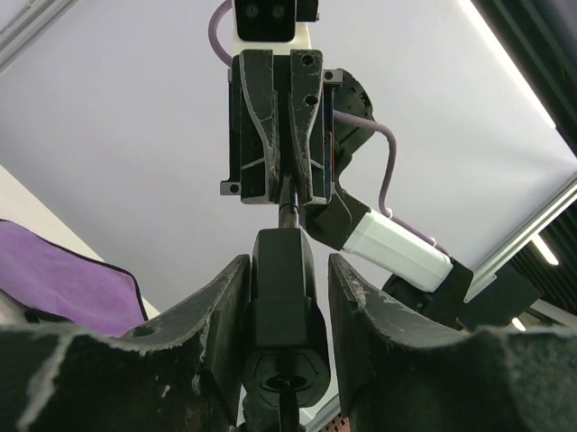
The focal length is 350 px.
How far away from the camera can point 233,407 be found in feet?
0.33

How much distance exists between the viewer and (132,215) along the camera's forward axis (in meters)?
0.75

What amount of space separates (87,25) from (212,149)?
13.35 inches

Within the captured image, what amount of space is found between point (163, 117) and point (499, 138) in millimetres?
752

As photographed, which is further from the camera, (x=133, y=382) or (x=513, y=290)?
(x=513, y=290)

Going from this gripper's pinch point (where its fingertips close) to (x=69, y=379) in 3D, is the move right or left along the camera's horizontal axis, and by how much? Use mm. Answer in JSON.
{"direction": "left", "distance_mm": 20}

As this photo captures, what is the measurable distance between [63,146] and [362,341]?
2.702ft

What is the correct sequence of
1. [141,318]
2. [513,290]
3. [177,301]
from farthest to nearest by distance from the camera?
[513,290]
[177,301]
[141,318]

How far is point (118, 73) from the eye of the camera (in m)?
0.71

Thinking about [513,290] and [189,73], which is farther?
[513,290]

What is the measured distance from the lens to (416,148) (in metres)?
0.79

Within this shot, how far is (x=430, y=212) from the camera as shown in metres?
0.82

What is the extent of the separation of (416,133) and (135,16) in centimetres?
63.5

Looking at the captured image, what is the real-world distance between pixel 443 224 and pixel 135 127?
717 mm

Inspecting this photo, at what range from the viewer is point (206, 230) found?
0.77 m

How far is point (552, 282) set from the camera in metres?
4.04

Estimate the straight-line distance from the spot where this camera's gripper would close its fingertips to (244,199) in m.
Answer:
0.09

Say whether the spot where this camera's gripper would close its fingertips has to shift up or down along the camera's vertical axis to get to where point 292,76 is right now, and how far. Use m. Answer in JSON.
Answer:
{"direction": "up", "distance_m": 0.106}

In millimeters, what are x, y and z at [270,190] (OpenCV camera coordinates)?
(-11, -12, 166)

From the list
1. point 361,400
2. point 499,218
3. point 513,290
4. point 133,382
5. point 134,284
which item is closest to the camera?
point 133,382

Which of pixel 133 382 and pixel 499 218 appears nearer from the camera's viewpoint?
pixel 133 382

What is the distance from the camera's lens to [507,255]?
84.8 cm

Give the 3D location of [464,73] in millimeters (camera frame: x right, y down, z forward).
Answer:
(380, -317, 777)

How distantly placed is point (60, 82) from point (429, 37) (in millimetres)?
773

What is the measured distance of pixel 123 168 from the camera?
733 mm

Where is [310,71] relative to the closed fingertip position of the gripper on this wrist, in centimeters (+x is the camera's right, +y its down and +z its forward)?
(1.3, -11.0, 7.1)

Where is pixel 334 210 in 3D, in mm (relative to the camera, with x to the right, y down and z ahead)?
(39, -5, 337)
